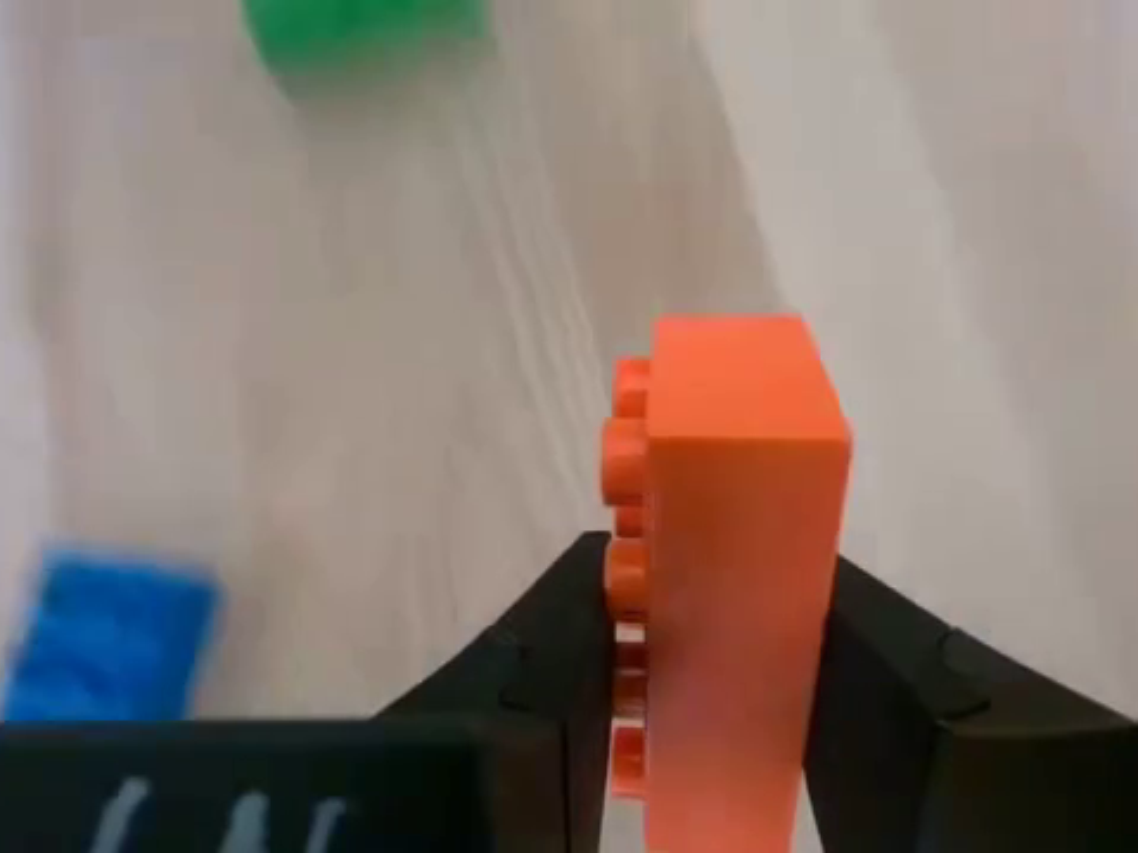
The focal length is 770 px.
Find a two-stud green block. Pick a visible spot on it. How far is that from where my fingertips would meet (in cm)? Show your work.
Where the fingertips would meet: at (689, 562), depth ≈ 10.9 cm
Two-stud green block: at (309, 46), depth ≈ 20.3 cm
Ahead = object depth − fingertip depth = 20.3 − 10.9 = 9.4 cm
Right of the fingertips ≈ -9.2 cm
Down from the fingertips ≈ -12.2 cm
Straight-line distance = √(ahead² + right² + down²) = √(9.4² + (-9.2)² + (-12.2)²) = 17.9 cm
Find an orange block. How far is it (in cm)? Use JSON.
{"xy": [731, 458], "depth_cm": 7.2}
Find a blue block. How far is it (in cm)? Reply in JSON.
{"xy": [103, 666], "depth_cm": 16.3}
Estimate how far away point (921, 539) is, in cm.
17.7
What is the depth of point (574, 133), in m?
0.211
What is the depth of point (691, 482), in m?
0.073
